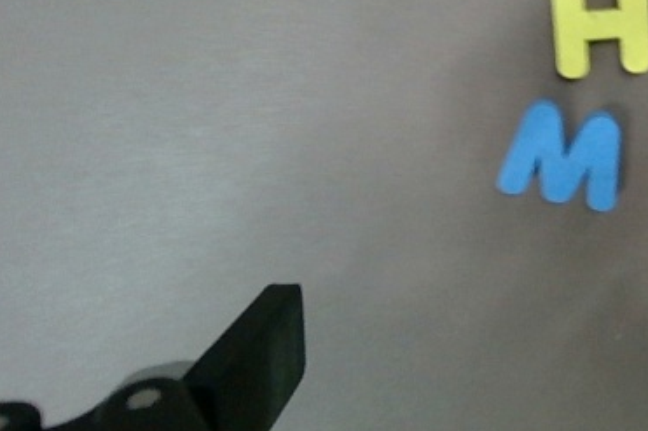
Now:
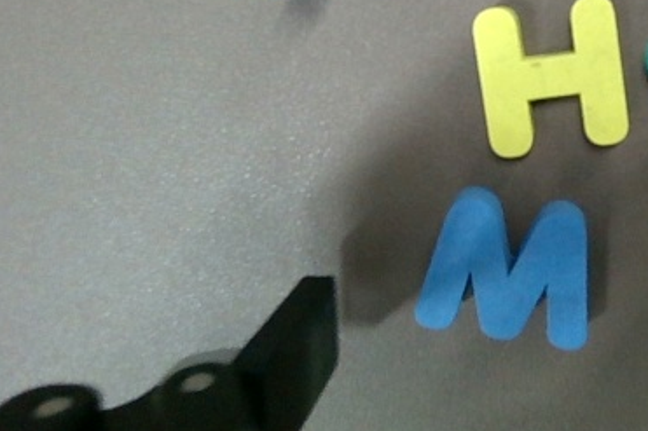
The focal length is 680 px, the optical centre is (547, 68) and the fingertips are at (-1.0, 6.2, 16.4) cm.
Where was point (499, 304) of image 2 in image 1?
[556, 179]
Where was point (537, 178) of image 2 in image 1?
[586, 93]
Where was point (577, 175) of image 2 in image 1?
[614, 91]
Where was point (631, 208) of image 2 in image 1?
out of view
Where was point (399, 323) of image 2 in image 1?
[484, 190]
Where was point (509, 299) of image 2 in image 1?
[563, 176]
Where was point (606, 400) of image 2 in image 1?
[624, 247]
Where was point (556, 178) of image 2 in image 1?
[600, 92]
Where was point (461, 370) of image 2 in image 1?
[527, 224]
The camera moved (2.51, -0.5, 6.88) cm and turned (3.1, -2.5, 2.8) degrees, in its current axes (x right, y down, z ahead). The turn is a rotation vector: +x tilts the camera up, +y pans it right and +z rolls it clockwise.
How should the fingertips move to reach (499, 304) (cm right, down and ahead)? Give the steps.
Same point in image 1: (556, 179)
Lens distortion: small
Without the rotation = (556, 179) rotated by (-3.1, 2.5, -2.8) degrees = (592, 216)
Shift in x = 592 - 499 = 93 px
Pixels from centre = 592 - 547 = 45 px
Depth = (focal length * move right - pixels from centre * move ahead) / shift = (680 * 2.51 - 45 * 6.88) / 93 = (1706.8 - 309.6) / 93 = 1397.2 / 93 = 15.0 cm
Right of the camera = (x - centre x) * depth / focal length = (499 - 547) * 15.0 / 680 = -1.1 cm
Down from the camera = (y - centre y) * depth / focal length = (304 - 68) * 15.0 / 680 = 5.2 cm
From the fingertips = (right, down, depth) - fingertips = (-1.1, 5.2, 15.0) - (-1.0, 6.2, 16.4) = (-0.1, -1.0, -1.4) cm
Between the fingers? maybe
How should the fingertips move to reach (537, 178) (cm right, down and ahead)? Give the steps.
Same point in image 1: (586, 93)
Lens distortion: small
Without the rotation = (586, 93) rotated by (-3.1, 2.5, -2.8) degrees = (618, 127)
Shift in x = 618 - 537 = 81 px
Pixels from centre = 618 - 547 = 71 px
Depth = (focal length * move right - pixels from centre * move ahead) / shift = (680 * 2.51 - 71 * 6.88) / 81 = (1706.8 - 488.48) / 81 = 1218.32 / 81 = 15.0 cm
Right of the camera = (x - centre x) * depth / focal length = (537 - 547) * 15.0 / 680 = -0.2 cm
Down from the camera = (y - centre y) * depth / focal length = (178 - 68) * 15.0 / 680 = 2.4 cm
From the fingertips = (right, down, depth) - fingertips = (-0.2, 2.4, 15.0) - (-1.0, 6.2, 16.4) = (0.8, -3.8, -1.4) cm
Between the fingers? no
